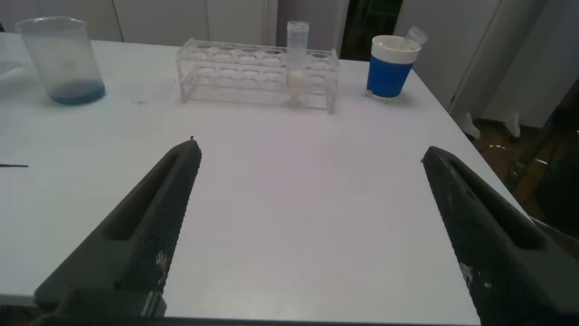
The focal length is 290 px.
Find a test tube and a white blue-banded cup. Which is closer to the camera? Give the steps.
Test tube: pixel (298, 27), depth ≈ 40.4 cm
White blue-banded cup: pixel (393, 58), depth ≈ 45.3 cm
Comparison: 40.4 < 45.3
Closer: test tube
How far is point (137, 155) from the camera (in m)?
0.351
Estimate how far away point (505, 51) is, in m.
1.503
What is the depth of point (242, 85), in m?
0.477
